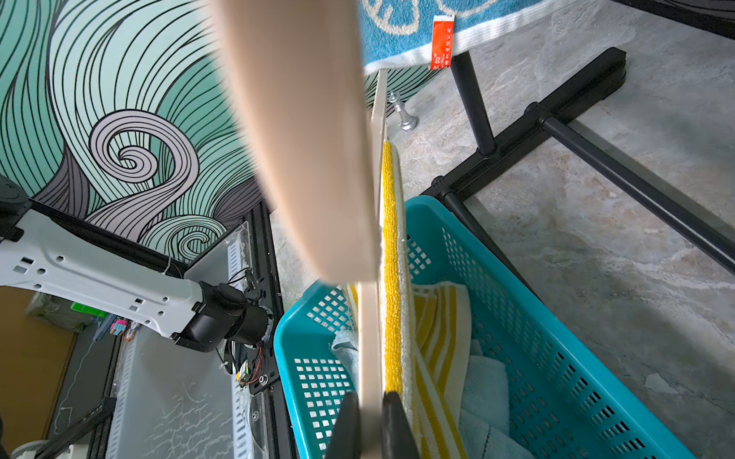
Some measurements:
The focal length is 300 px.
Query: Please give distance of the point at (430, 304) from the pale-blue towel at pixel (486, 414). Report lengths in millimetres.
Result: roughly 130 mm
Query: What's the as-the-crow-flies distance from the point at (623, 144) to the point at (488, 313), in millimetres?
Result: I'd say 256 mm.
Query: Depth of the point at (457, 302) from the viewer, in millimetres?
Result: 373 mm, roughly.
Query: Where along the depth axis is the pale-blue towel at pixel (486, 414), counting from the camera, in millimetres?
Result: 292 mm, roughly.
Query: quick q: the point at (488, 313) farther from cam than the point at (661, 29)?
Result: no
